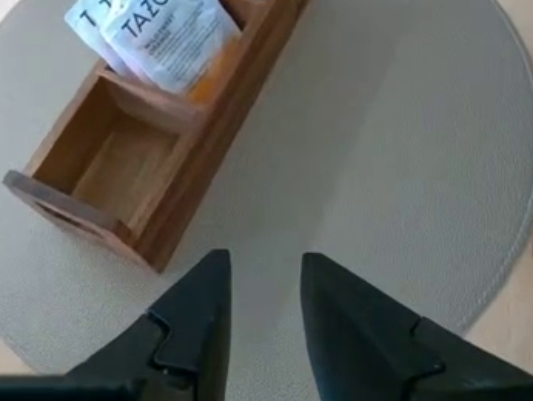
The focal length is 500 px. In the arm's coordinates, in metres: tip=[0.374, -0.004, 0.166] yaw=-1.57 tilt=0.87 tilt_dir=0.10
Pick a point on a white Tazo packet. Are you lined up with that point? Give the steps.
White Tazo packet: at (148, 23)
Where the gripper would land if lowered straight down: (287, 386)
Error right in the picture: about -0.063 m
Error up in the picture: about 0.173 m
Picture right, in the arm's axes = (cos(yaw), sin(yaw)) = (cos(-1.57), sin(-1.57)) = (0.001, -1.000)
Picture up, in the arm's axes = (-sin(yaw), cos(yaw)) = (1.000, 0.001)
Move = error right * picture right + error up * picture up = -0.063 * (0.001, -1.000) + 0.173 * (1.000, 0.001) = (0.173, 0.063) m
Target = tip + move = (0.374, -0.004) + (0.173, 0.063) = (0.547, 0.059) m
Length of the move = sqrt(0.173^2 + 0.063^2) = 0.184 m
Lined up (within 0.02 m)? 0.184 >= 0.02, so no
